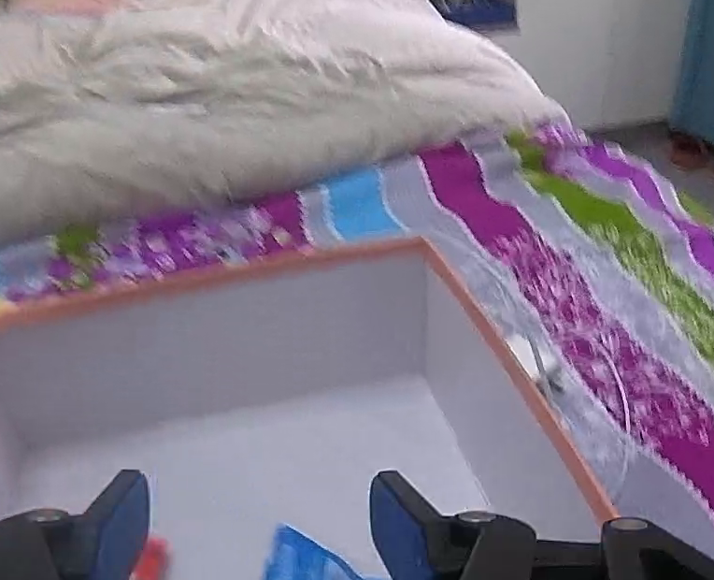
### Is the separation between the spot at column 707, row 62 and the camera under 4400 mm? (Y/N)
Y

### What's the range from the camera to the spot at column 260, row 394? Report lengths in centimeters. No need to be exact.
That's 48 cm.

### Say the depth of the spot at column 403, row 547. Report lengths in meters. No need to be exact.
Roughly 0.10 m.

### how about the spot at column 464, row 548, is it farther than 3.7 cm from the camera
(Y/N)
Y

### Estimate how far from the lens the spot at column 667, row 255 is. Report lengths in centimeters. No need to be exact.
Approximately 63 cm.

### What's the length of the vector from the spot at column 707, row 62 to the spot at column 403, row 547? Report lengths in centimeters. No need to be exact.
Roughly 236 cm in a straight line.

